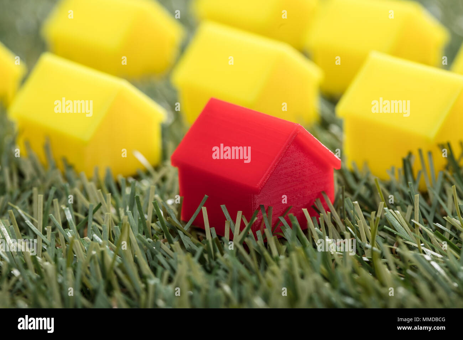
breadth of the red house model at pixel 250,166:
0.9 inches
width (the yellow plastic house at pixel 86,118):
0.9 inches
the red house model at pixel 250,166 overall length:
1.2 inches
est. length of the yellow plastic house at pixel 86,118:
1.3 inches
